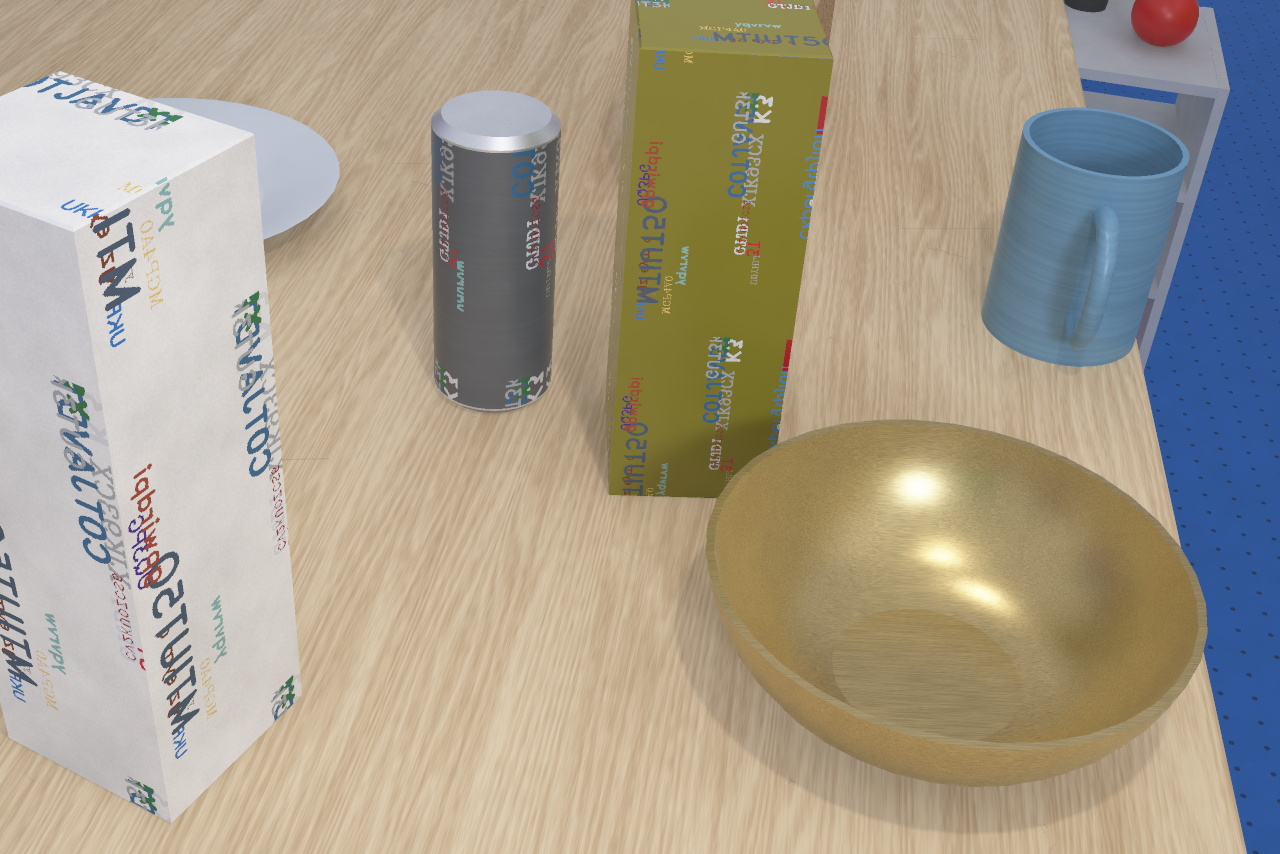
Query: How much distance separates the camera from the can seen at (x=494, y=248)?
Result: 63.9cm
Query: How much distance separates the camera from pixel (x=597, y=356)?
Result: 73.5cm
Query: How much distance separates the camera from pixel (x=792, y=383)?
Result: 72.8cm
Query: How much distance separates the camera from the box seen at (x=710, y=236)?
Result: 57.9cm
